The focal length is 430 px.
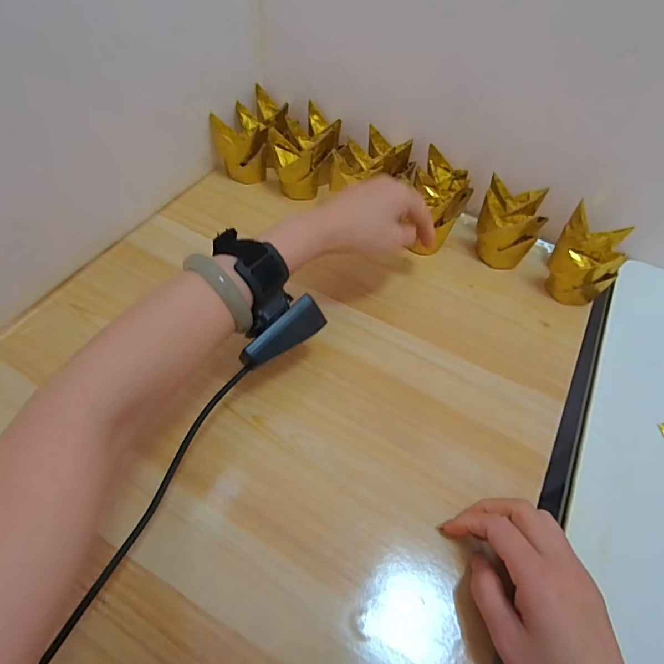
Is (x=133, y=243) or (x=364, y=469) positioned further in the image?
(x=133, y=243)

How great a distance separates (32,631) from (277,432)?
0.637 feet

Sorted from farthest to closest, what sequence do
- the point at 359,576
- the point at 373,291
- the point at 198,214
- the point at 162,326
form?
the point at 198,214 > the point at 373,291 > the point at 359,576 > the point at 162,326

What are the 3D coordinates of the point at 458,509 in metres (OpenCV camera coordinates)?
(0.091, 0.128, 0.310)

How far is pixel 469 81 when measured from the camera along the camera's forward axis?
503 mm

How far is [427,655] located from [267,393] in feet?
0.681

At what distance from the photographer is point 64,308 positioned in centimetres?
40.2

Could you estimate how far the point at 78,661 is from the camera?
247 millimetres

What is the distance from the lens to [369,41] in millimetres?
495

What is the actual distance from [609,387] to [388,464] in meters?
0.208

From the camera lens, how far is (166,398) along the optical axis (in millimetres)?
262

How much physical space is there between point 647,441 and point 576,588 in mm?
173

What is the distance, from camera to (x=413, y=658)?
261 mm

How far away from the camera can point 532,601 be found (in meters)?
0.234

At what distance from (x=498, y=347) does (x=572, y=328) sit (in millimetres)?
86

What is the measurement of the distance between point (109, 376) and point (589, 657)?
286 mm

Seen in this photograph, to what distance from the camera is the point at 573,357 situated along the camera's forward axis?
0.400 m

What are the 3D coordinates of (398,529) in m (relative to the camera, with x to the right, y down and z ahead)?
(0.047, 0.140, 0.304)

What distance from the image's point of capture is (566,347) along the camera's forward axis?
0.408 m

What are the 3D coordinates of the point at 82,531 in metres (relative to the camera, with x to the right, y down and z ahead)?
(-0.114, 0.091, 0.197)

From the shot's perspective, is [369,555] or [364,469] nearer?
[369,555]

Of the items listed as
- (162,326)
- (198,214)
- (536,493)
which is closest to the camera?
(162,326)
